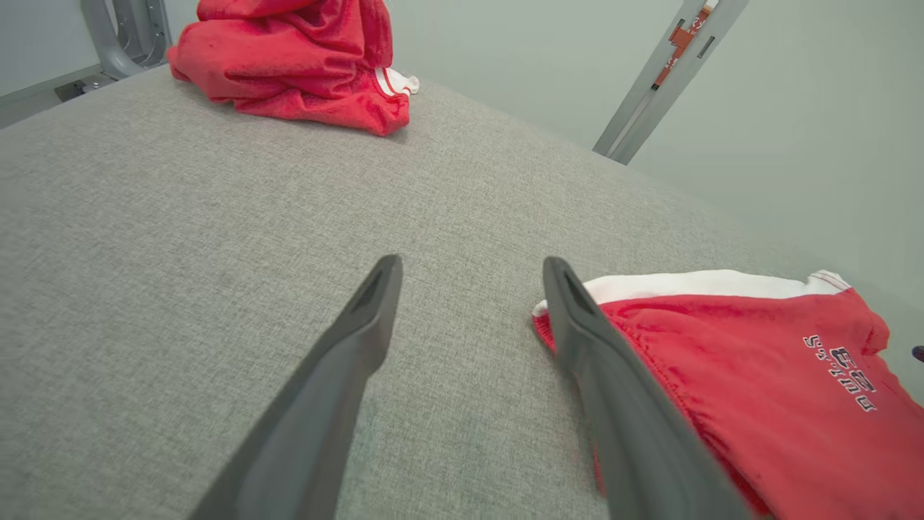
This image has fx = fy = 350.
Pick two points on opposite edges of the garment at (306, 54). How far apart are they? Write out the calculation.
True size: about 17.0 cm
Edges: (181, 34), (391, 69)
Apparent size = sqrt((391 - 181)^2 + (69 - 34)^2) = 213 px
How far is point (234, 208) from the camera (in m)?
0.201
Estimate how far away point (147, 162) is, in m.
0.207
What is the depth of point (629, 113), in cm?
67.0
